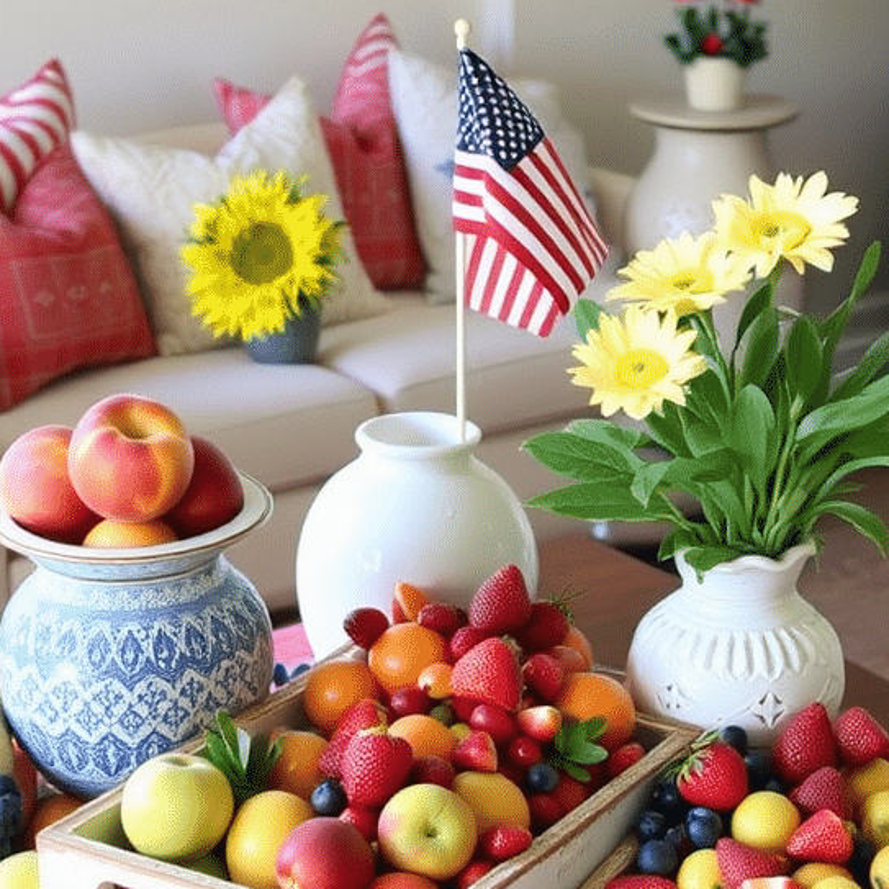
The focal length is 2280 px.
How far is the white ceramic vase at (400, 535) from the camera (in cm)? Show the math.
Edge pixels: (296, 584), (527, 515)
Real size ~ 18.6 cm
Apparent size = sqrt((527 - 296)**2 + (584 - 515)**2) = 241 px
Distance = focal length * real size / apparent size = 2280 * 18.6 / 241 = 176.0 cm
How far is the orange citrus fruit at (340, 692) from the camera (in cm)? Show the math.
Edge pixels: (307, 719), (369, 667)
Real size ~ 5.7 cm
Apparent size = sqrt((369 - 307)**2 + (719 - 667)**2) = 81 px
Distance = focal length * real size / apparent size = 2280 * 5.7 / 81 = 160.4 cm
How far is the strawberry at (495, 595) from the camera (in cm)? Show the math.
Edge pixels: (503, 565), (503, 633)
Real size ~ 4.8 cm
Apparent size = 633 - 565 = 68 px
Distance = focal length * real size / apparent size = 2280 * 4.8 / 68 = 160.9 cm
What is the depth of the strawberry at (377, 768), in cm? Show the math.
Edge pixels: (377, 728), (377, 808)
Real size ~ 5.0 cm
Apparent size = 808 - 728 = 80 px
Distance = focal length * real size / apparent size = 2280 * 5.0 / 80 = 142.5 cm
